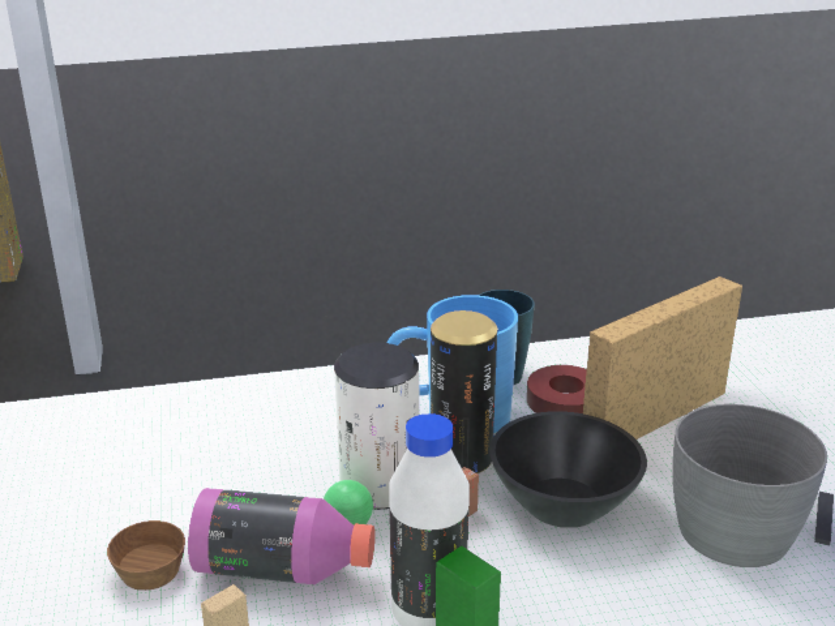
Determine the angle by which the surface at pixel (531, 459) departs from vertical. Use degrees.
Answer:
35
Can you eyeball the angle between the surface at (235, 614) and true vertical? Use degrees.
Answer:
0
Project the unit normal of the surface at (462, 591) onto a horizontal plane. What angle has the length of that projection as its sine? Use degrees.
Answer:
90
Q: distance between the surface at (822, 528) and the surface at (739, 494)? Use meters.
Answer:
0.12
